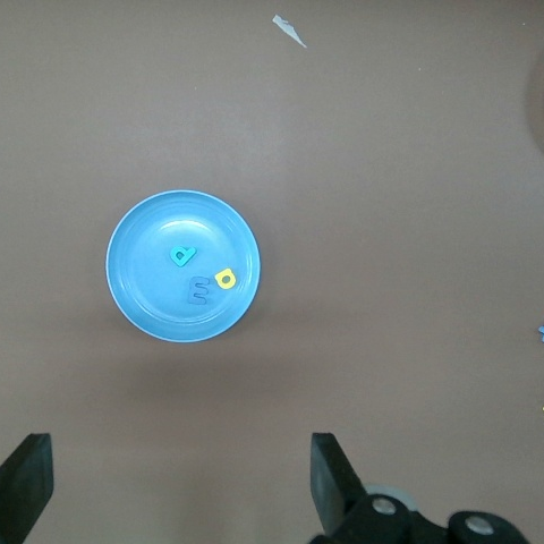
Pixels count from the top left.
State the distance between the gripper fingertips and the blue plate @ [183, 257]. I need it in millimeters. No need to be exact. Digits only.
426
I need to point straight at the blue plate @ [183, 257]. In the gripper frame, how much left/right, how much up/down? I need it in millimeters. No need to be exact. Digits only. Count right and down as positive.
[-27, -51]
